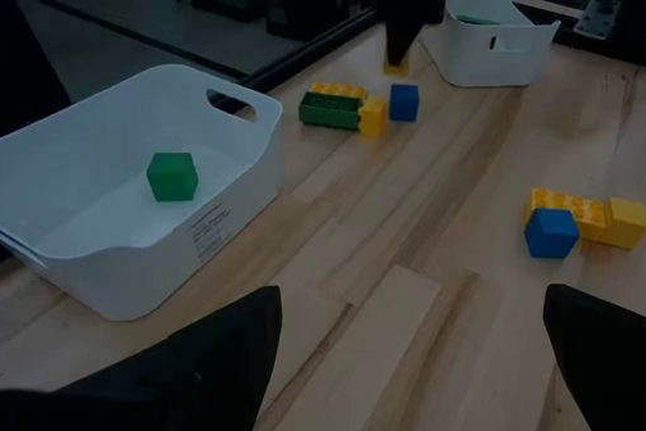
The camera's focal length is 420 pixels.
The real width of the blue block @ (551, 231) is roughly 4.2 centimeters.
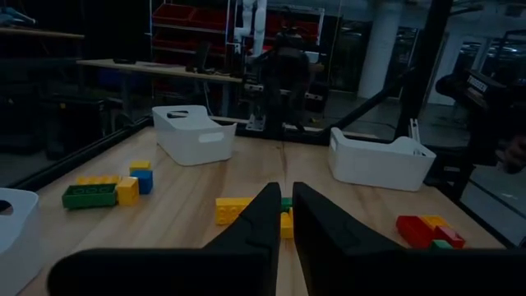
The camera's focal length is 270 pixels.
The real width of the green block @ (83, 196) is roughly 3.2 centimeters.
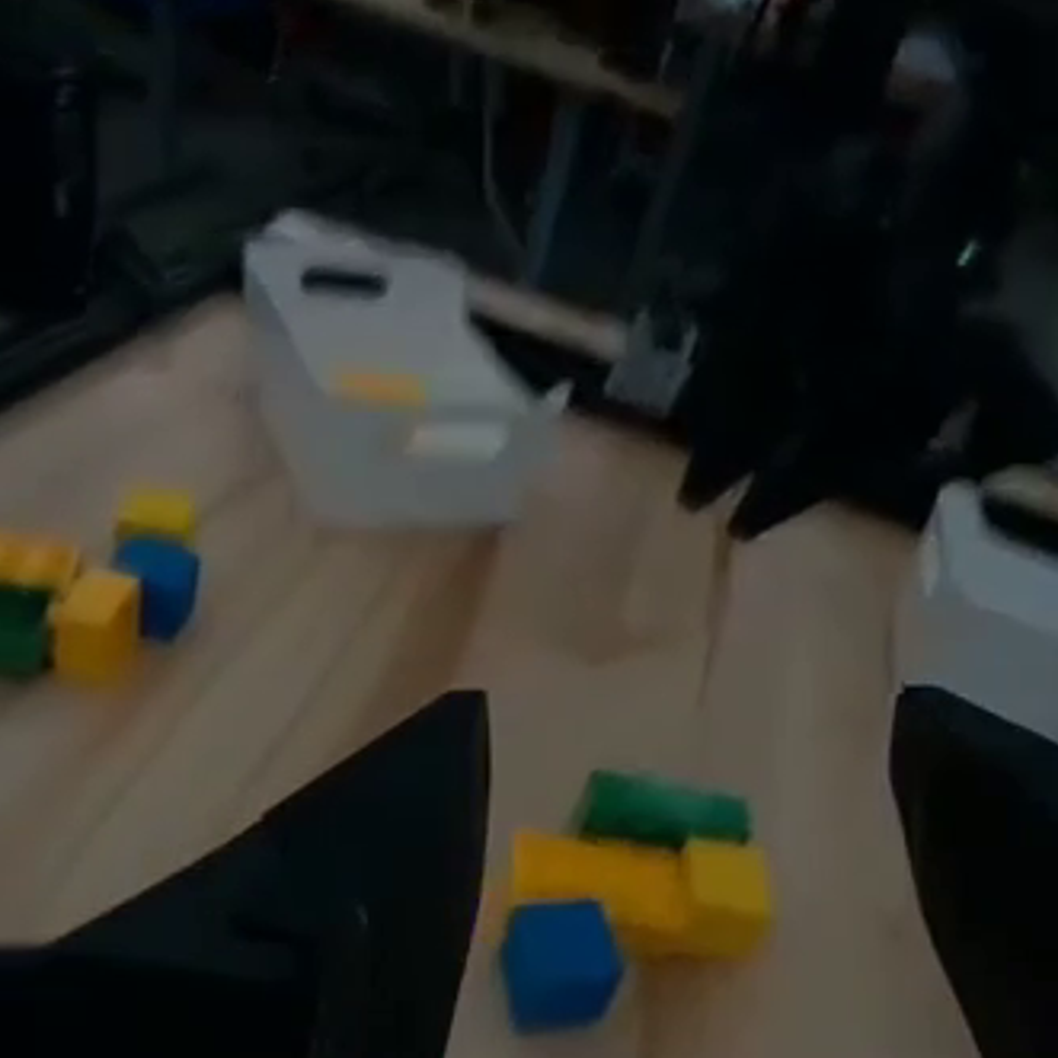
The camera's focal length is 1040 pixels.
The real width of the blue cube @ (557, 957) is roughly 3.9 centimeters.
